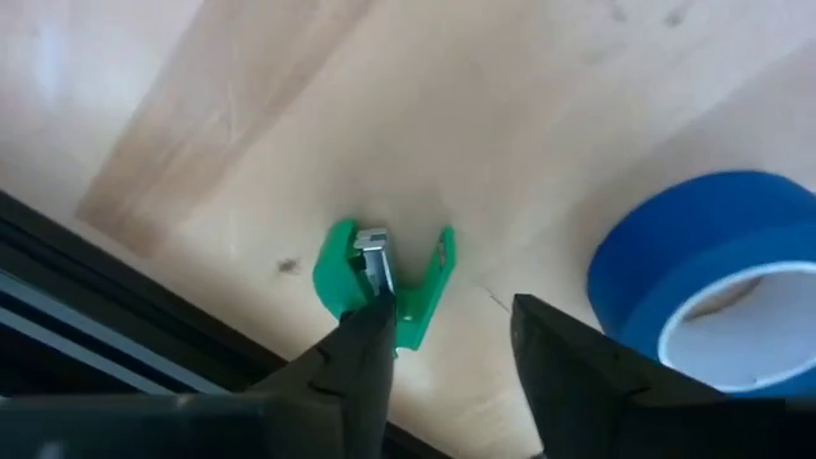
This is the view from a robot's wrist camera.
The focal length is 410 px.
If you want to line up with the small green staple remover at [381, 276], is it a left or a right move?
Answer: Should be left.
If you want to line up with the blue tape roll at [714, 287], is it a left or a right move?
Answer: Should be right.
